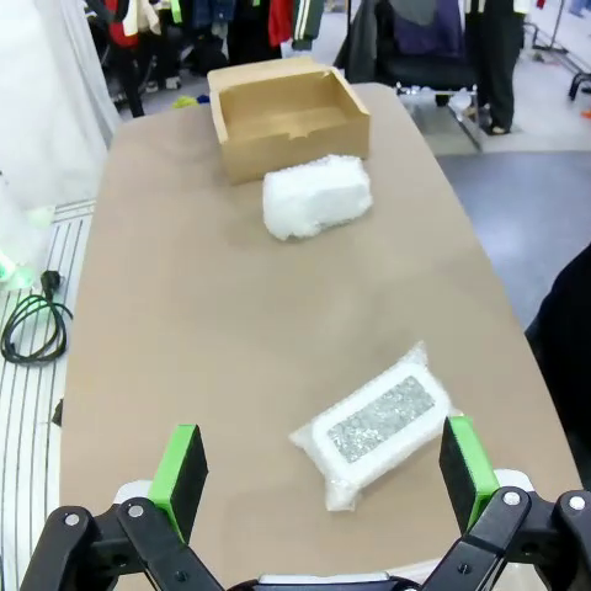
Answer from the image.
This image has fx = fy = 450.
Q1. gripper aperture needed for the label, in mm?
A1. 39 mm or so.

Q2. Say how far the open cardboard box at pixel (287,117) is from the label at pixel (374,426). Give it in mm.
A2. approx 630 mm

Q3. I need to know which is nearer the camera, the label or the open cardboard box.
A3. Looks like the label.

